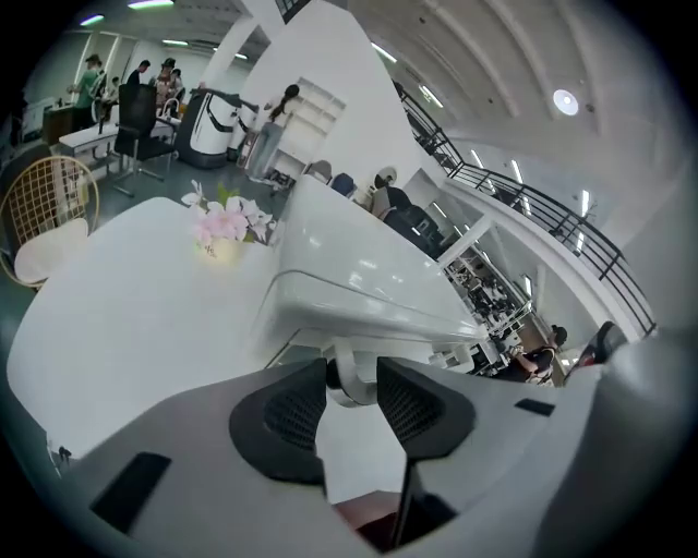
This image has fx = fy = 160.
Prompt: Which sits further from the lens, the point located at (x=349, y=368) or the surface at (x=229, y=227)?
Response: the surface at (x=229, y=227)

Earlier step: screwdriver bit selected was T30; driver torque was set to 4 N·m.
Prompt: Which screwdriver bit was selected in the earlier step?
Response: T30

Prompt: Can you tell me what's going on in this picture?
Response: A wide-angle view past a gripper's two dark fingers shows a bright workspace with white furniture, a pot of pink and white flowers, and several people in the background.

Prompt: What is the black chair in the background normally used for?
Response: Sitting on

